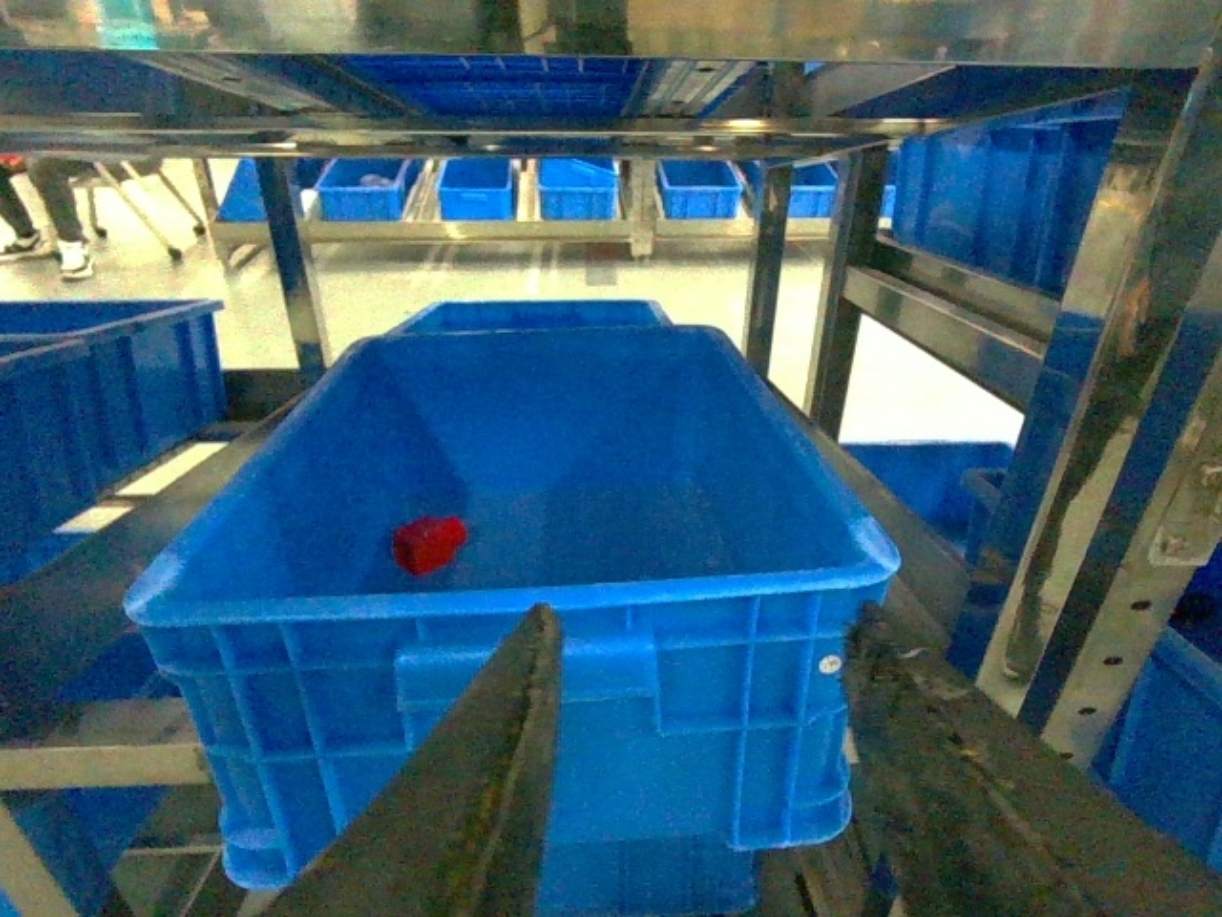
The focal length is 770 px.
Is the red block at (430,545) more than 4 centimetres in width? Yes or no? yes
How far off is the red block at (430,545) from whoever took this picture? 620 millimetres
